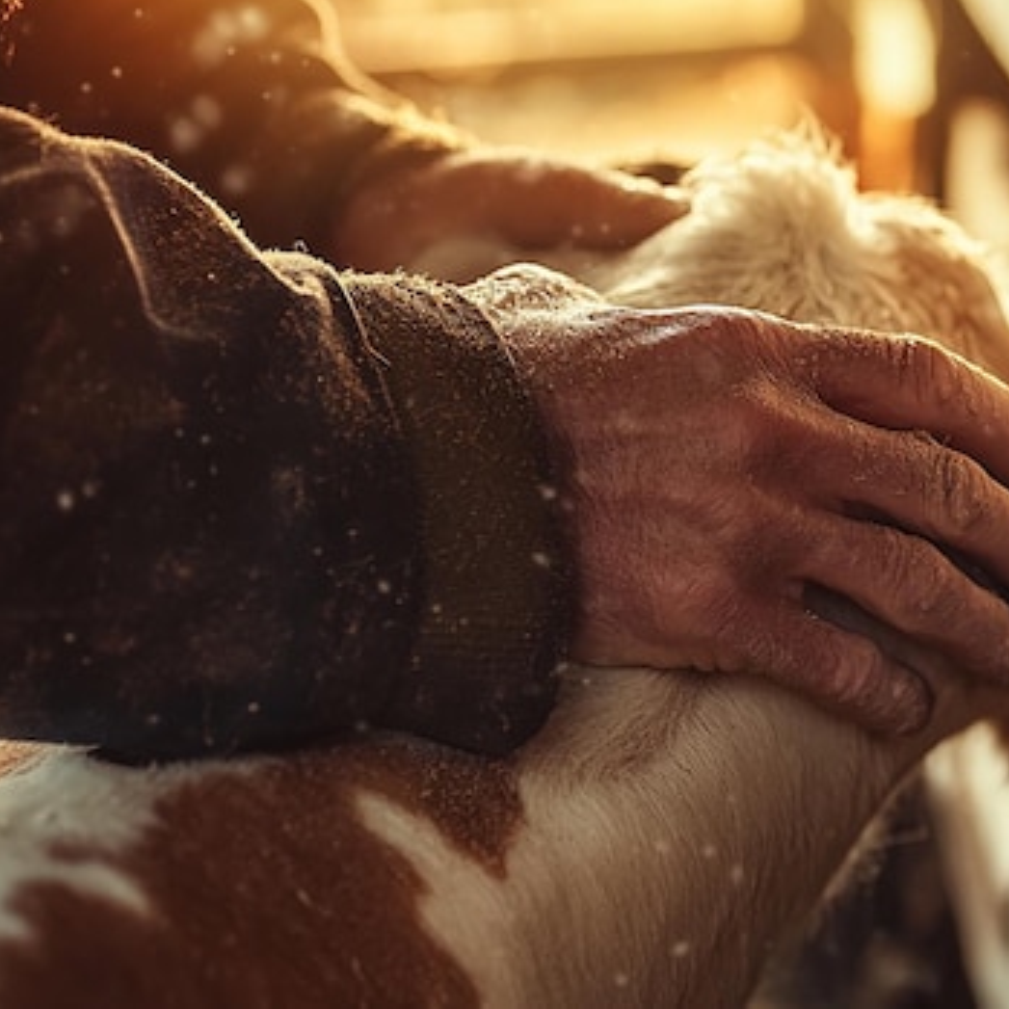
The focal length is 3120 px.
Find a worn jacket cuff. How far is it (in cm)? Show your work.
Position in the image: (475, 524)
Opposite edges: (440, 287), (504, 750)
Span in the image = √((504 − 440)² + (750 − 287)²) = 467 px
Physical span ≈ 12.5 cm
Distance = focal length × physical span / span in the image = 3120 × 12.5 / 467 = 83.5 cm
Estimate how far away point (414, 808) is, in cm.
82.9
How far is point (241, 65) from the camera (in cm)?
118.3
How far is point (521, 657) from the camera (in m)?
0.839
